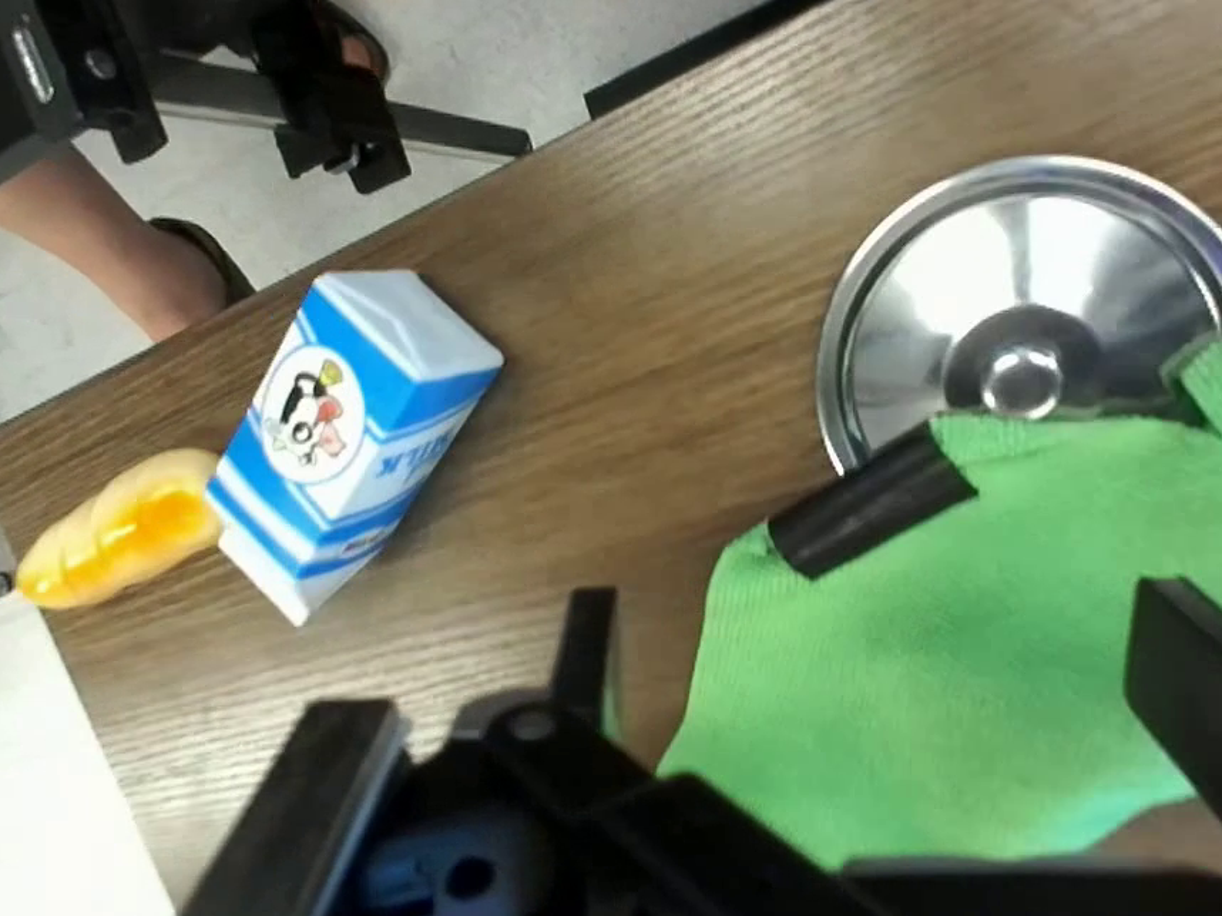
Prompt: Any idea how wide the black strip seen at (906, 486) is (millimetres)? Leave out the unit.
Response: 19

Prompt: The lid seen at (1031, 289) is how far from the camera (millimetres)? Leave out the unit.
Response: 245

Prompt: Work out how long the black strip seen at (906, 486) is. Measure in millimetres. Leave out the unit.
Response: 49

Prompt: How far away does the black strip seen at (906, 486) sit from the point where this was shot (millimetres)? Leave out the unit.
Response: 254

